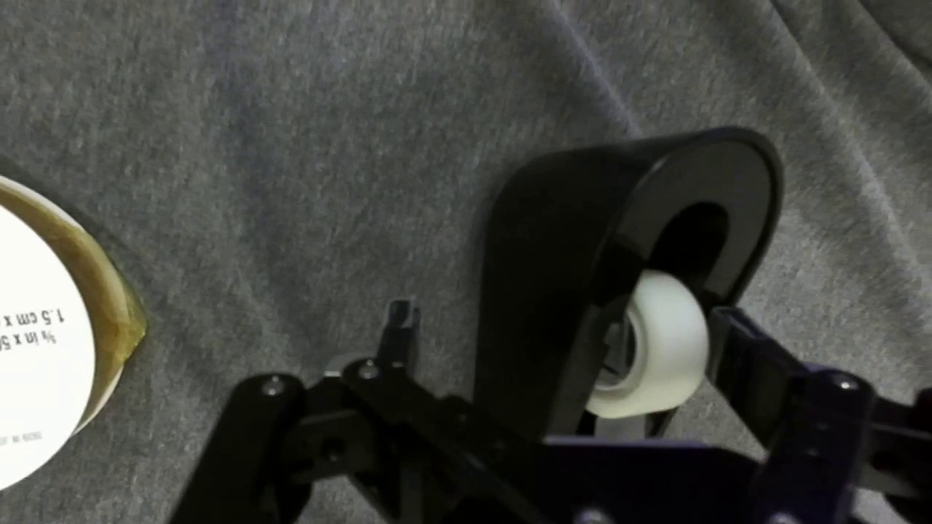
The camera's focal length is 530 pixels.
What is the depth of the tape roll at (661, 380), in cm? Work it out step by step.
Physical size ≈ 4.2 cm
Opposite edges: (635, 415), (687, 289)
Size in pixels = sqrt((687 - 635)^2 + (415 - 289)^2) = 136 px
Distance = focal length * physical size / size in pixels = 530 * 4.2 / 136 = 16.4 cm
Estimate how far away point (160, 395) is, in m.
0.193
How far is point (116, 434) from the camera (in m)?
0.194
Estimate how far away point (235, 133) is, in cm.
18.0
